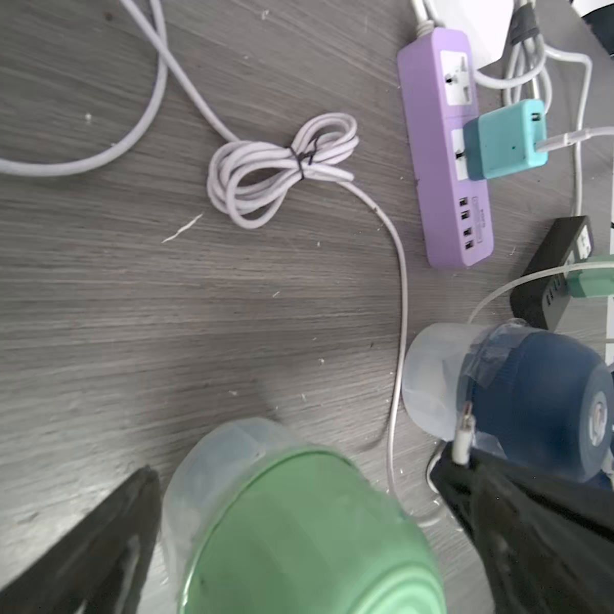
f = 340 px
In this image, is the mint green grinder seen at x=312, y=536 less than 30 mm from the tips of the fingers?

Yes.

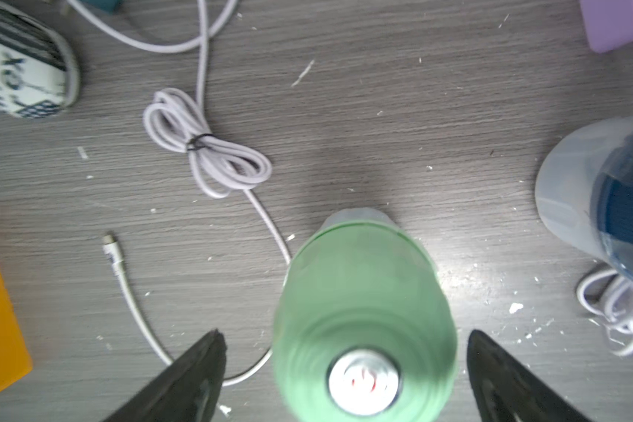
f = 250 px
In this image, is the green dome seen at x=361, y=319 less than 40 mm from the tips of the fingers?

Yes.

